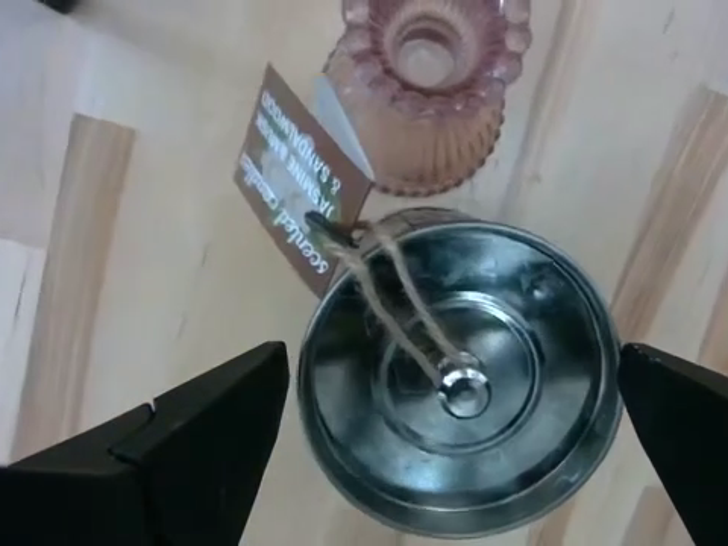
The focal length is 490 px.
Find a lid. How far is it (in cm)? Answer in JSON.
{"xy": [460, 457], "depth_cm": 11.1}
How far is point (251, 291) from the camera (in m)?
0.190
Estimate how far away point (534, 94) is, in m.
0.185
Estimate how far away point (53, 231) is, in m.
0.181
